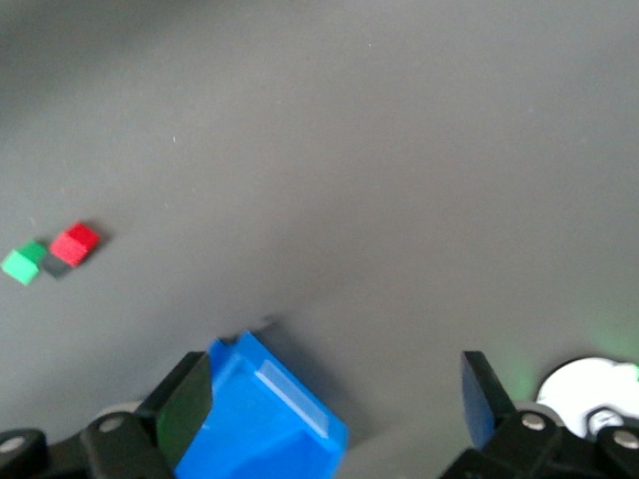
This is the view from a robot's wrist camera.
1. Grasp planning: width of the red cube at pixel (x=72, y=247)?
It measures about 0.051 m.
